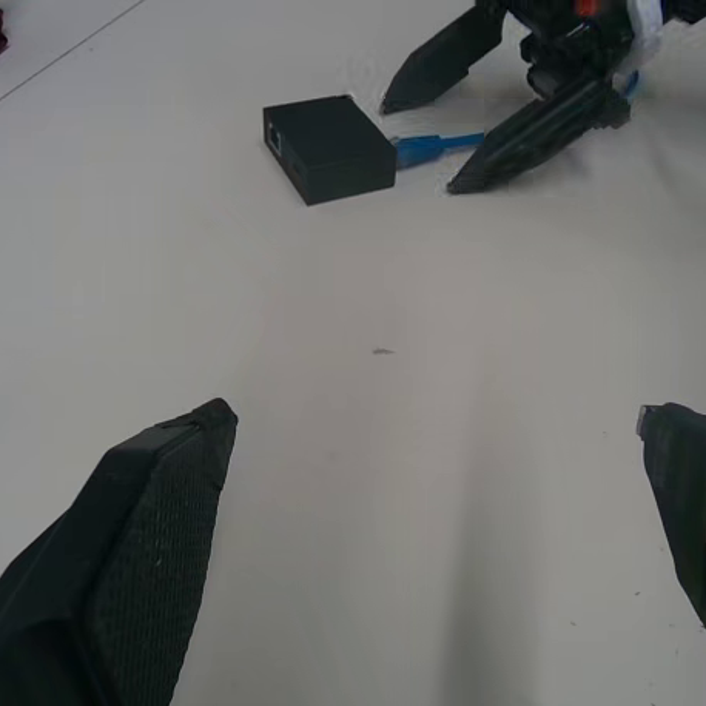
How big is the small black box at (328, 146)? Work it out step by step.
Real size ≈ 4.7 cm
Endpoints: (278, 158), (382, 135)
Size in pixels = √((382 - 278)² + (158 - 135)²) = 107 px
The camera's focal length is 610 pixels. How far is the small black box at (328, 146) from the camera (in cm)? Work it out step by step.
Distance = focal length · real size / size in pixels = 610 · 4.7 / 107 = 26.8 cm
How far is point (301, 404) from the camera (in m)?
0.196
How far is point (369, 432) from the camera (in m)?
0.192
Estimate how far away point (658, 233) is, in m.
0.269
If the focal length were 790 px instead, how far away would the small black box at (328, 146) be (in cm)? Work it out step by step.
Distance = focal length · real size / size in pixels = 790 · 4.7 / 107 = 34.7 cm
